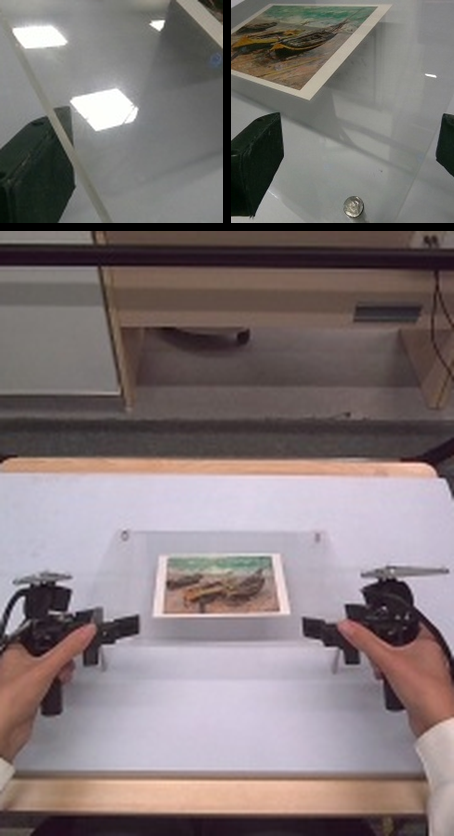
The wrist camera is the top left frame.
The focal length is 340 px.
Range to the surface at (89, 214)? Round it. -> 12 cm.
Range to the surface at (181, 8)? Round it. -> 14 cm.
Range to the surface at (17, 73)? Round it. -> 15 cm.
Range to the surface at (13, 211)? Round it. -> 6 cm.
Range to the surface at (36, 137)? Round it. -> 8 cm.
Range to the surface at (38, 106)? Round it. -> 14 cm.
